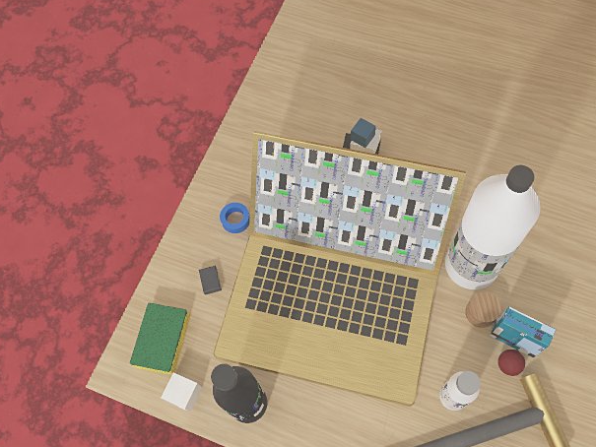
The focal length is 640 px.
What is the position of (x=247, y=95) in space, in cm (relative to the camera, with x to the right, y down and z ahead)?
(-9.5, -24.4, 120.9)

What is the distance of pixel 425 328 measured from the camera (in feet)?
3.27

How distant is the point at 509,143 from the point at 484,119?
0.07m

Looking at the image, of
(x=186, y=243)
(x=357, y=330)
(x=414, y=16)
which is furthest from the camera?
(x=414, y=16)

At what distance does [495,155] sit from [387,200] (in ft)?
0.91

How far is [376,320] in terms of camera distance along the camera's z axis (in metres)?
1.01

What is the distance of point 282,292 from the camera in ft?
3.39

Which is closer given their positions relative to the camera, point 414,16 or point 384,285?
point 384,285

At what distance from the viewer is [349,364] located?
0.98 metres

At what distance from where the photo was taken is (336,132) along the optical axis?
3.821ft

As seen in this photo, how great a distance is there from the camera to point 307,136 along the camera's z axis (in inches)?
45.86

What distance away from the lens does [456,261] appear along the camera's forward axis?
0.98m

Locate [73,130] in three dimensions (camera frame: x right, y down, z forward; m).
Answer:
(-0.753, -0.312, 2.137)

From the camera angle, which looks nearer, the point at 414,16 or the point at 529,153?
the point at 529,153

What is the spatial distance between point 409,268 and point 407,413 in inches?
8.97

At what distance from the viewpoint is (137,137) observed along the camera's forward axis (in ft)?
6.93

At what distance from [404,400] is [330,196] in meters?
0.33

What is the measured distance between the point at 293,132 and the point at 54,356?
110.2 centimetres

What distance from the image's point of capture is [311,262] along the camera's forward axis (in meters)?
1.05

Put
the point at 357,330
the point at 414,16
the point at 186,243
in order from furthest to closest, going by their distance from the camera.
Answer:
the point at 414,16 > the point at 186,243 > the point at 357,330

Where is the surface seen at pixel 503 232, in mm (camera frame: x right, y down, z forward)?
(266, 12, 817)

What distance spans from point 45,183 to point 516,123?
1.52 metres
